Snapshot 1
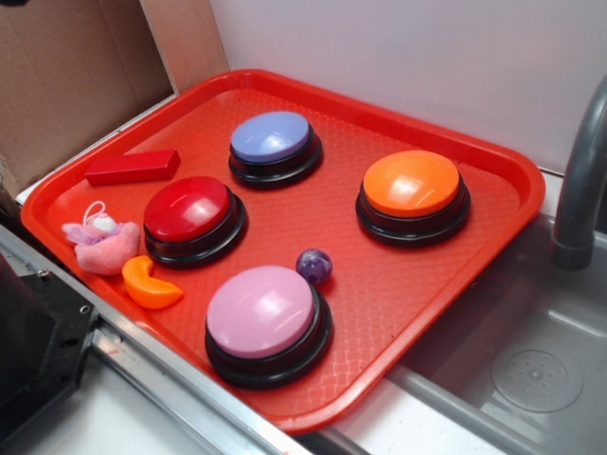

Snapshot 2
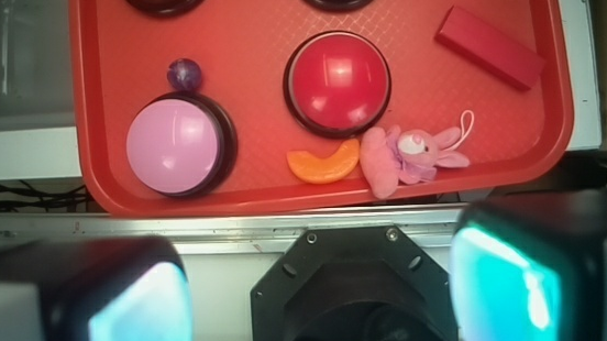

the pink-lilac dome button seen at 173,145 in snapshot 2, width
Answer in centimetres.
7.9 centimeters
